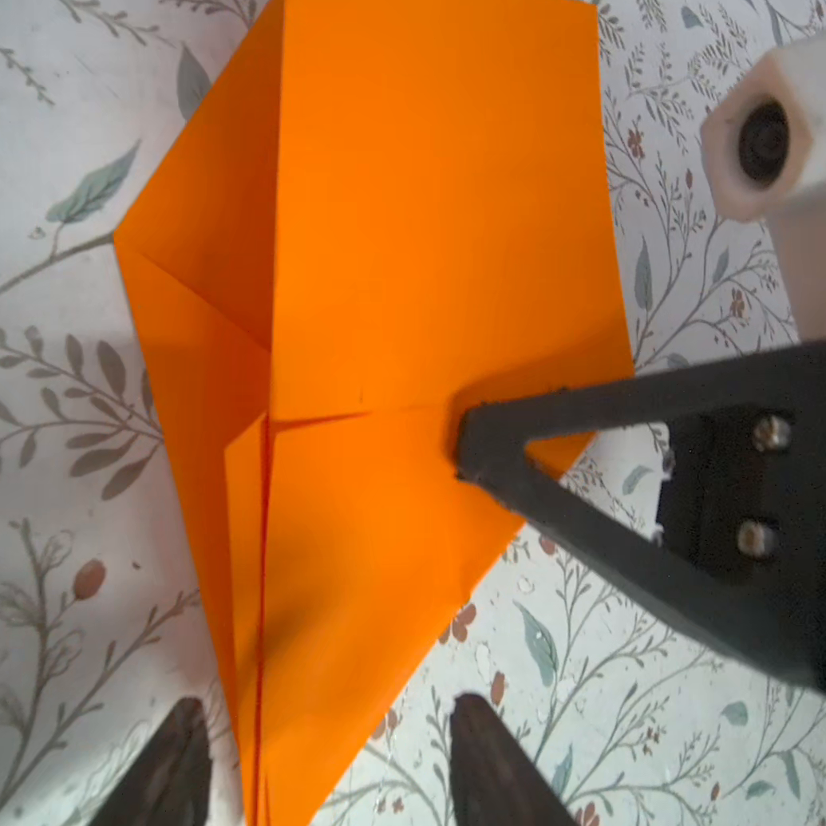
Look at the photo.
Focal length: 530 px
Which way in the onboard image, up or down, gets the tool pointing at the orange paper at (405, 236)?
Answer:
up
Still short of the orange paper at (405, 236) after the jaws advance 3.3 centimeters straight ahead? Return a boolean.
Answer:
true
For alignment with the orange paper at (405, 236), would you move the gripper left or right?
Answer:
right
